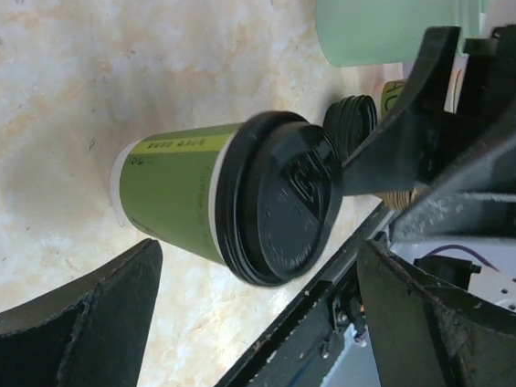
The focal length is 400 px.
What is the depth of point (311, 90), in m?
0.431
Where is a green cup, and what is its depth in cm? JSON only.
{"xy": [227, 190], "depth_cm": 16.6}
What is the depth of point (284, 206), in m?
0.182
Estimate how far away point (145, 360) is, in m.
0.278
